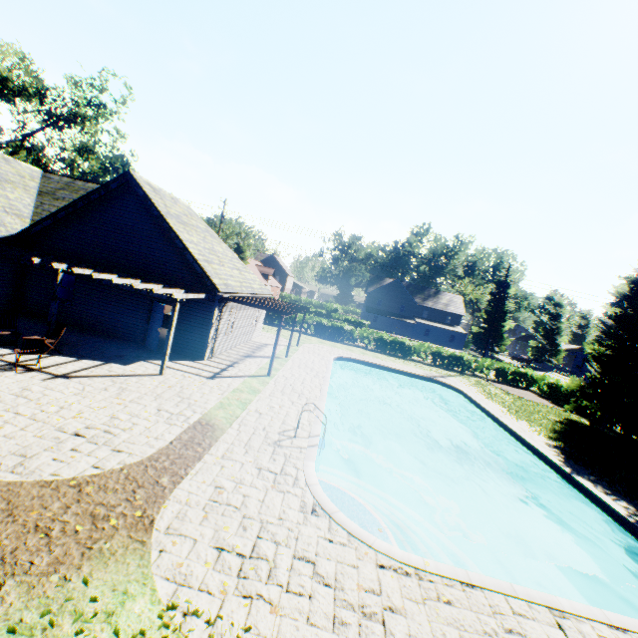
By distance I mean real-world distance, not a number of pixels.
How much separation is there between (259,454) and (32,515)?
451 cm

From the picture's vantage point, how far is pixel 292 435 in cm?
992

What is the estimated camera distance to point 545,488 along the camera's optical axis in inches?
523

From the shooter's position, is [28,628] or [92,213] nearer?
[28,628]

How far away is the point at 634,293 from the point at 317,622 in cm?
2624

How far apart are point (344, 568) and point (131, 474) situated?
14.9 ft

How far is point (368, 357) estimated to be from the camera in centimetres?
2784

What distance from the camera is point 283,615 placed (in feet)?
14.6

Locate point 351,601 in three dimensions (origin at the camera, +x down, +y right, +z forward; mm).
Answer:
(4357, 499, 4918)

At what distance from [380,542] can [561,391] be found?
30112 mm

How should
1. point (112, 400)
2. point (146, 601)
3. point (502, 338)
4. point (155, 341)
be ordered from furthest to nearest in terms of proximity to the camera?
point (502, 338), point (155, 341), point (112, 400), point (146, 601)

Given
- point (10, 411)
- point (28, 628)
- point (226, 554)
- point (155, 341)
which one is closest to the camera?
point (28, 628)

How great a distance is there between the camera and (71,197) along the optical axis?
1883 centimetres

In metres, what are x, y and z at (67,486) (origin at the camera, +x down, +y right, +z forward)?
(3.05, -4.57, 5.79)

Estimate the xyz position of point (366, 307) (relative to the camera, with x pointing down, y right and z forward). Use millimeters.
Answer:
(-2430, 10038, 67625)

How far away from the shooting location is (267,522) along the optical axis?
20.0 feet

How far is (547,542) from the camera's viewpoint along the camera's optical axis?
11.4 meters

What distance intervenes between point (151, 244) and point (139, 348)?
16.2ft

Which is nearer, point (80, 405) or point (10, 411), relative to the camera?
point (10, 411)

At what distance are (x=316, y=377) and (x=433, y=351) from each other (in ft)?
64.5

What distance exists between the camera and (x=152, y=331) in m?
15.2

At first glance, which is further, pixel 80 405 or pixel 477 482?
pixel 477 482

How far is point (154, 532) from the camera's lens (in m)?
5.28
